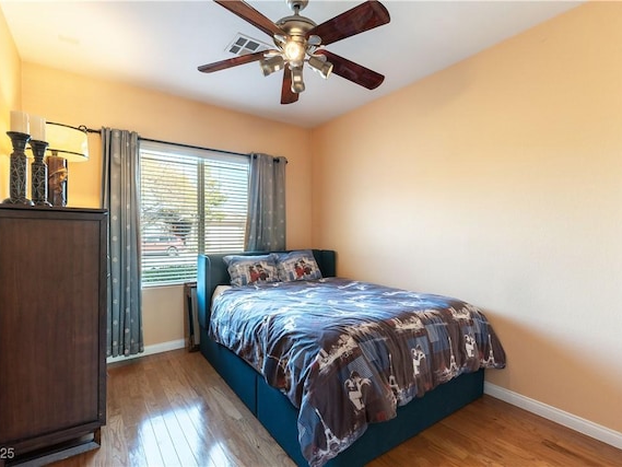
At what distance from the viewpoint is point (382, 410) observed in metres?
1.50

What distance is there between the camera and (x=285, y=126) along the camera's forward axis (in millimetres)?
4089

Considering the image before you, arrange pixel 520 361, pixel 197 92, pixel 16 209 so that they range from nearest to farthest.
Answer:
pixel 16 209
pixel 520 361
pixel 197 92

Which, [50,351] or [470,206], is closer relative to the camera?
[50,351]

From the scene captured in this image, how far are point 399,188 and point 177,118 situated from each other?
2.49 metres

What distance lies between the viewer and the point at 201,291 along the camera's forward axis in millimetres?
3029

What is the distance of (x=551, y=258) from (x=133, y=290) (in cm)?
348

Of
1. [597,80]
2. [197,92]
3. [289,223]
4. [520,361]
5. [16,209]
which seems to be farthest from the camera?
[289,223]

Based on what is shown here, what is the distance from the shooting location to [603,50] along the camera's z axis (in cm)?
191

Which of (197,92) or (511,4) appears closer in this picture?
(511,4)

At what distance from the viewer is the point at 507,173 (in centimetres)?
235

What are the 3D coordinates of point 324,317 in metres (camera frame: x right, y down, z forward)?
(0.08, 0.52, 1.89)

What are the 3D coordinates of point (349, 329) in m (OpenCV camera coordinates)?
(0.21, 0.53, 1.68)

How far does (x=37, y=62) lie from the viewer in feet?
8.36

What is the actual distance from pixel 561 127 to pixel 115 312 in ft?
12.7

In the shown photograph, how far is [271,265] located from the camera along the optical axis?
3.33 meters

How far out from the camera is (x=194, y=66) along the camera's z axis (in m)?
2.66

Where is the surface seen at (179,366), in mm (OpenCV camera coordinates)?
(-1238, 1255, 2815)

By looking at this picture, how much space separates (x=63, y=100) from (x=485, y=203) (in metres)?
3.77

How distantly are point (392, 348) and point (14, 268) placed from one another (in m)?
2.07

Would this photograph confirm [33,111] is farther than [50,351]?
Yes

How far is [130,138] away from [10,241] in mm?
1698

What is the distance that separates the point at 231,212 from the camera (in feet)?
12.0
